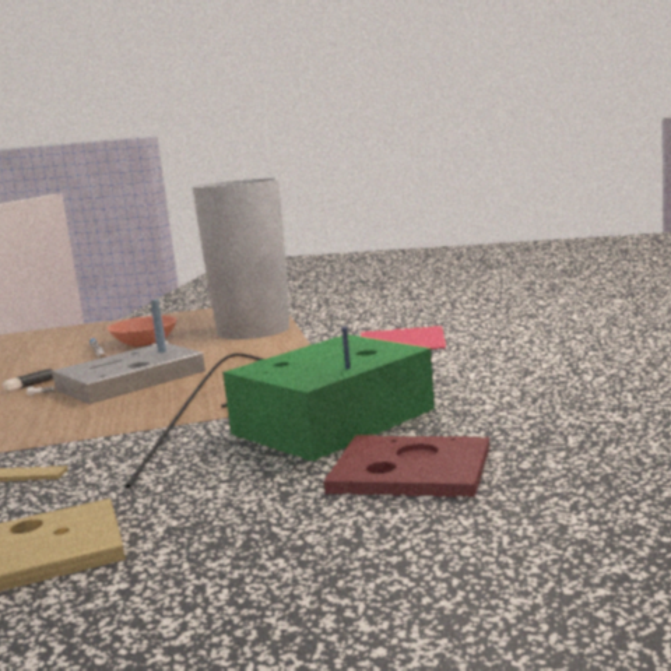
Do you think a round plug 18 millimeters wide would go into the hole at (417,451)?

yes

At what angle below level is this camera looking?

around 13 deg

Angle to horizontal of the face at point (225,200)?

around 90 deg

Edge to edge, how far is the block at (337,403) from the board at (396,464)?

around 6 millimeters

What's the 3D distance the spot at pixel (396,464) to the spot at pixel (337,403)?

around 82 millimeters

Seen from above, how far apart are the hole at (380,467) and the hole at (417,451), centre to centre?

around 37 millimeters

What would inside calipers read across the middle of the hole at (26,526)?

around 21 millimeters

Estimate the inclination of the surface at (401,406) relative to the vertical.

around 0 deg

